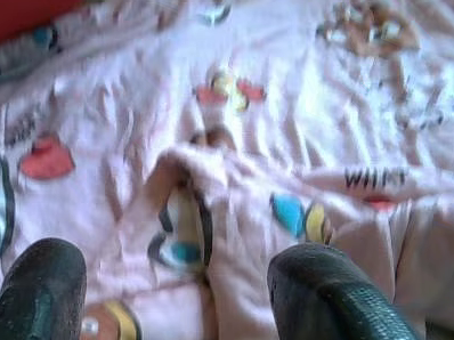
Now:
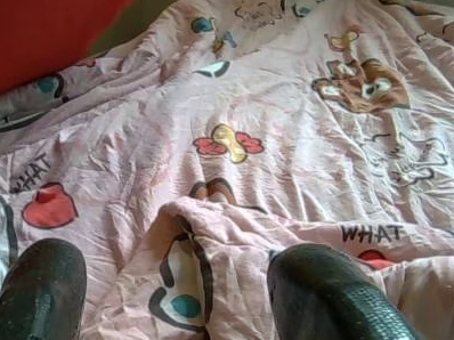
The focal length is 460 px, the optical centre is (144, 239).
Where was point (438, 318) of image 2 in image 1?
[443, 257]
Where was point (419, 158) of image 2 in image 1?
[428, 101]
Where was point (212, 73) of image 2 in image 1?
[212, 20]
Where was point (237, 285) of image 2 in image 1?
[237, 228]
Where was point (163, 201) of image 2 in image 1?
[162, 149]
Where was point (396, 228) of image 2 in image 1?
[401, 171]
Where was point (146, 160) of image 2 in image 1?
[144, 109]
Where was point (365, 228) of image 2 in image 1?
[370, 172]
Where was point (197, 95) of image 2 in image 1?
[197, 42]
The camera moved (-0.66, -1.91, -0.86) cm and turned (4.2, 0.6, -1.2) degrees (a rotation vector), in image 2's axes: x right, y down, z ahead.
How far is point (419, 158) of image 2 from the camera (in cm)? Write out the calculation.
Match in image 1: (428, 101)
Lens distortion: too large to triangulate
Depth ≈ 70.2 cm
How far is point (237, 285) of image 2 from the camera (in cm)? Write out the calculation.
Match in image 1: (237, 228)
Lens distortion: small
Corrected for the turn = (237, 228) rotated by (-4.2, -0.6, 1.2) degrees = (232, 264)
Shift in y = 264 - 285 = -21 px
Pixels from centre = 264 - 239 = 25 px
Depth = (focal length × move down - pixels from centre × move ahead) / shift = (460 × (-1.91) - 25 × (-0.86)) / (-21) = (-878.6 - (-21.5)) / (-21) = -857.1 / (-21) = 40.8 cm
